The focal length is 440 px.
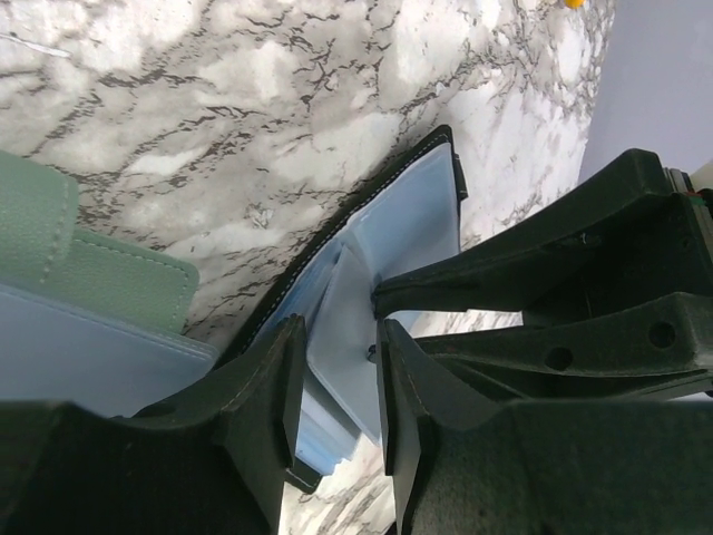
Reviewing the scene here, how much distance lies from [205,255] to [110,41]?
60 millimetres

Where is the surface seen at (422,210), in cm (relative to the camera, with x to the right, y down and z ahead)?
(3.0, -3.0, 20.7)

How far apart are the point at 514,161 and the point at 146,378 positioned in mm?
304

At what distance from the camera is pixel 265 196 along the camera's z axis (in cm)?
14.6

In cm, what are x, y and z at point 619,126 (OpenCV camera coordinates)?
(30.9, -17.4, 51.4)

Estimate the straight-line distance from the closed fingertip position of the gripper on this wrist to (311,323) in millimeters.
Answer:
23

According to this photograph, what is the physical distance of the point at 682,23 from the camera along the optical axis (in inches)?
17.82

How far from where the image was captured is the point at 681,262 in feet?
0.455

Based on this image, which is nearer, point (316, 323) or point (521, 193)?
point (316, 323)

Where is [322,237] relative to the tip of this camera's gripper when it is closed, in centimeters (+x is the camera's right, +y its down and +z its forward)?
(-0.8, -3.3, 2.7)

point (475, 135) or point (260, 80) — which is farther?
point (475, 135)

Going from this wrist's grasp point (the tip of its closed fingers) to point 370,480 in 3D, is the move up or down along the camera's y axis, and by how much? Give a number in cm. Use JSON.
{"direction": "down", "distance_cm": 11.5}

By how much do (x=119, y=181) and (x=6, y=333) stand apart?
0.045 meters

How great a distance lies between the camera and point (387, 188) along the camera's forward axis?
0.186 meters

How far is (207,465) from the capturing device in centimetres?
6.2

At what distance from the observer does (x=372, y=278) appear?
0.678 ft

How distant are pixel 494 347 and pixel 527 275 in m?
0.041

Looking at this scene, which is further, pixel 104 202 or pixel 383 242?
pixel 383 242

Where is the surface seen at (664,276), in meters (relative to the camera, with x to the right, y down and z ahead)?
(0.101, 0.001, 0.144)

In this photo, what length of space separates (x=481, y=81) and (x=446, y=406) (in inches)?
8.91

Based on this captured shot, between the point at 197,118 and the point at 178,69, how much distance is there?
1.3 centimetres

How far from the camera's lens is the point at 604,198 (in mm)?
153

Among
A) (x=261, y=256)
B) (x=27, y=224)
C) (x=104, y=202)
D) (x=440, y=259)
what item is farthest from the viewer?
(x=440, y=259)

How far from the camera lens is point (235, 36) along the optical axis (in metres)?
0.121

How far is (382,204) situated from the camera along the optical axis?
188 millimetres

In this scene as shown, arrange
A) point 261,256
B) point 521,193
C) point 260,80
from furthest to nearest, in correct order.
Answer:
point 521,193 → point 261,256 → point 260,80

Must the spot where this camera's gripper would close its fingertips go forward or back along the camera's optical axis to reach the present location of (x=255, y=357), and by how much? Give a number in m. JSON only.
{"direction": "back", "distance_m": 0.042}
